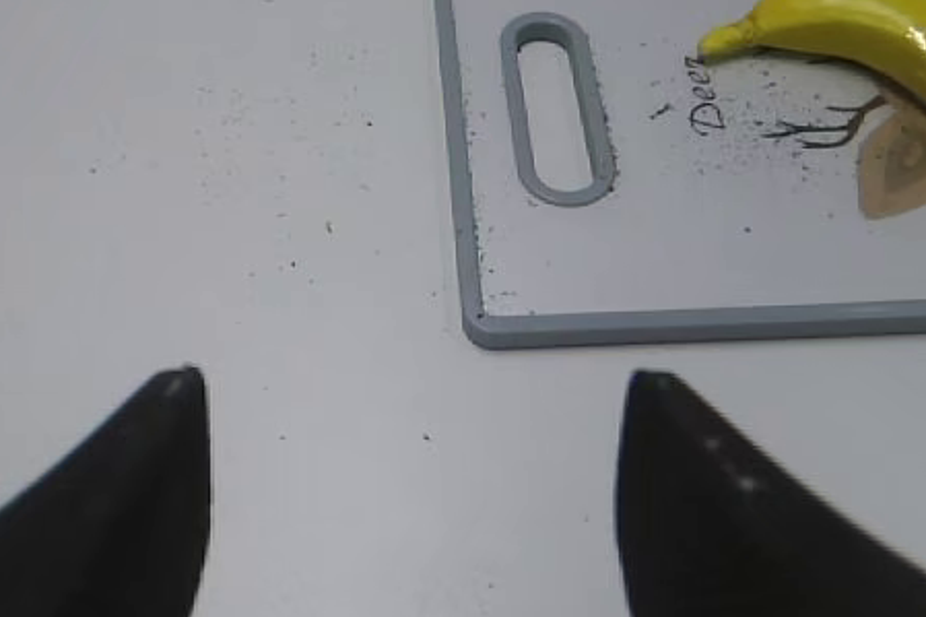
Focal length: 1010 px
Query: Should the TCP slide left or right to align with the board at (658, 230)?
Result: right
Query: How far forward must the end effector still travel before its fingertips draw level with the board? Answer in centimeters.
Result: 26.0 cm
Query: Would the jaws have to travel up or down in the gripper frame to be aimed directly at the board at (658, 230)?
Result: down
